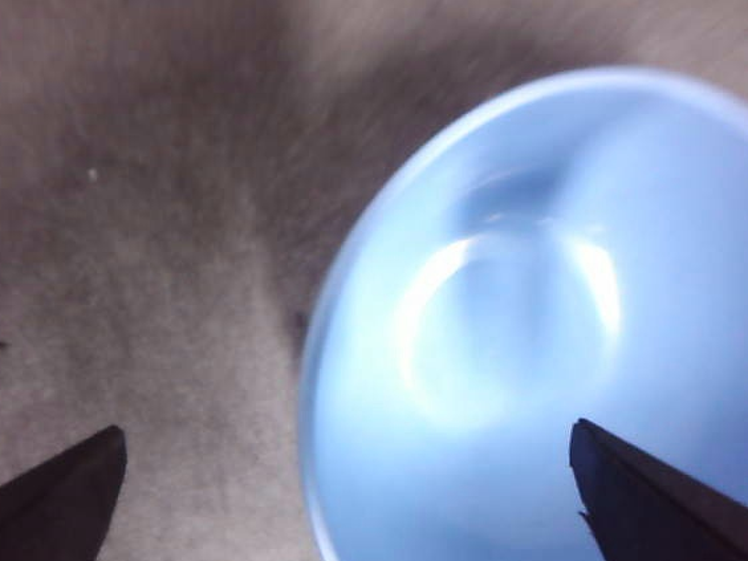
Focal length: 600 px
1. alignment move for the blue bowl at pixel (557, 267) in mm? Answer in a sentence.
Before approaching the blue bowl, the arm must first move 60 millimeters right and 17 millimeters up.
2. What is the projected distance from the fingertips to the blue bowl along the approach direction in mm? Answer in a sentence.
Along the tool axis, the blue bowl sits beyond the tool tip by 63 millimeters.
